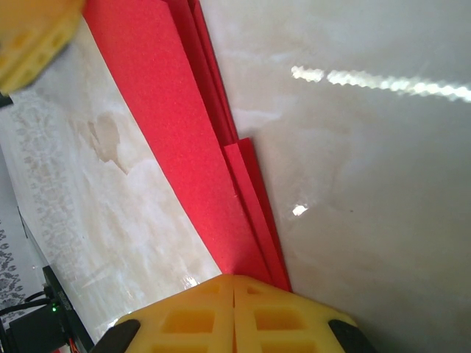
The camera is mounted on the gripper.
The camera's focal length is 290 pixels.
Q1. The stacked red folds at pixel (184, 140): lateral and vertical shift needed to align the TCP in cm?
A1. 1.6 to the left / 4.5 up

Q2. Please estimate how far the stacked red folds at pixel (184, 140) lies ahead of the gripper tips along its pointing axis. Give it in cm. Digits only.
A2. 1.6

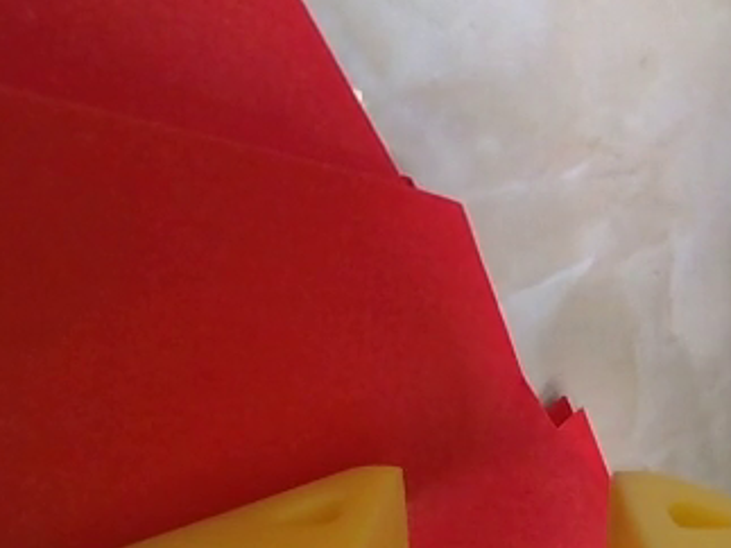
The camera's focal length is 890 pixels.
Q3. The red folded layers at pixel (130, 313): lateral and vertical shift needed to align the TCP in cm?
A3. 3.1 to the left / 3.1 up

